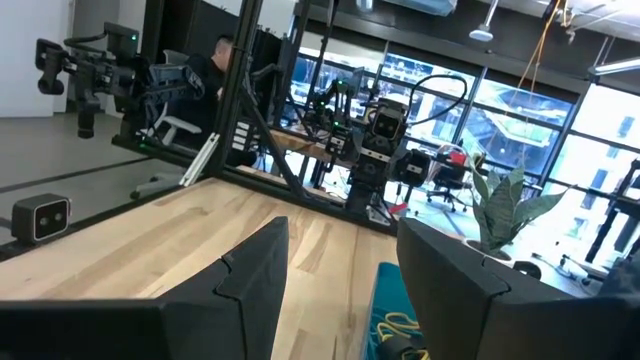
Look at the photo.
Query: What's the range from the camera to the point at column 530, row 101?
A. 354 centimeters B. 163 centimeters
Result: A
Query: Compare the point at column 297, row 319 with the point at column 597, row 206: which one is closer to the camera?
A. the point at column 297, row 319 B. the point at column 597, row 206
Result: A
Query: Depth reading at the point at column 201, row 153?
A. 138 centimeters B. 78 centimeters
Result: B
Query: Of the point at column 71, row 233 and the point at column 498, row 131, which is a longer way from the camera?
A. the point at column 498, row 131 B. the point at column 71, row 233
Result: A
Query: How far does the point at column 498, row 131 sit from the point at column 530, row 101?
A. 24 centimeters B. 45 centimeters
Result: B
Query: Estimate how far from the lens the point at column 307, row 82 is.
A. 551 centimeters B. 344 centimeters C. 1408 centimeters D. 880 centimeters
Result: B
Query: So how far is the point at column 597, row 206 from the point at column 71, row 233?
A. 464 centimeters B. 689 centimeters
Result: A
